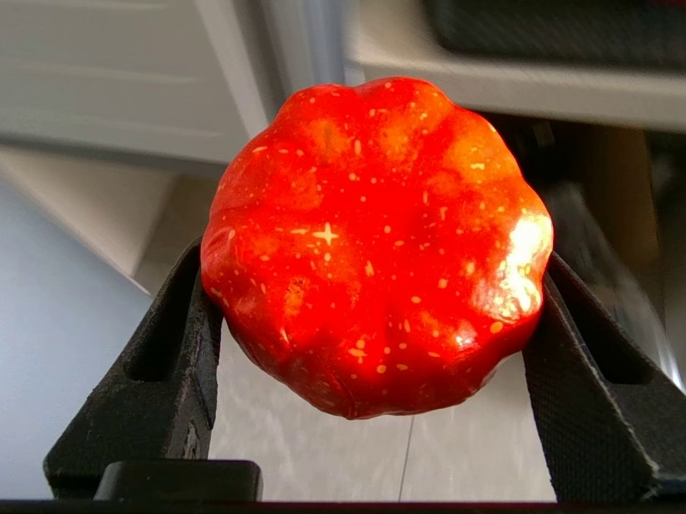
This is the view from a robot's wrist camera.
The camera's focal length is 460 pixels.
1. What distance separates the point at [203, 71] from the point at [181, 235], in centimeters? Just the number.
97.6
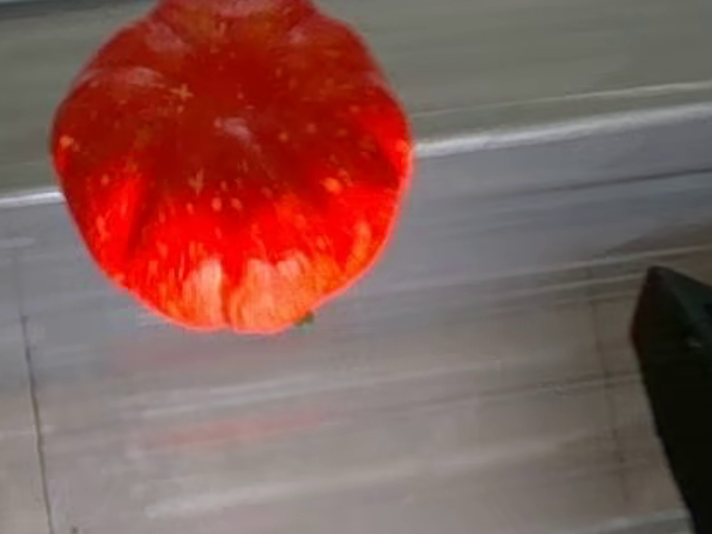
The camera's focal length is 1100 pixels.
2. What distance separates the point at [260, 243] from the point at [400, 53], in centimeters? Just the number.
16.5
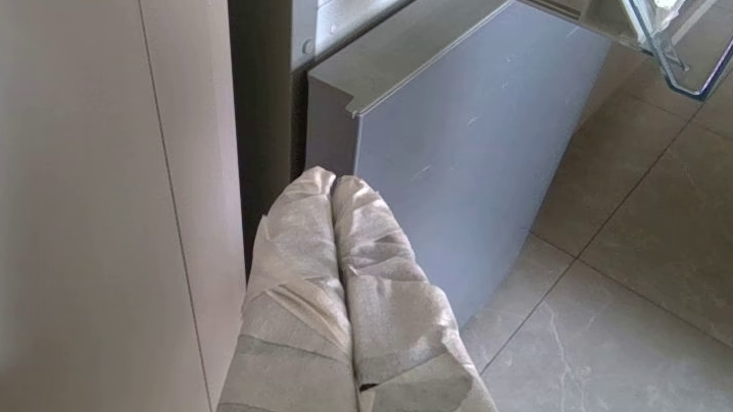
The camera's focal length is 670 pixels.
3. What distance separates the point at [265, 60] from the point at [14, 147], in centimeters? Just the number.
21.4
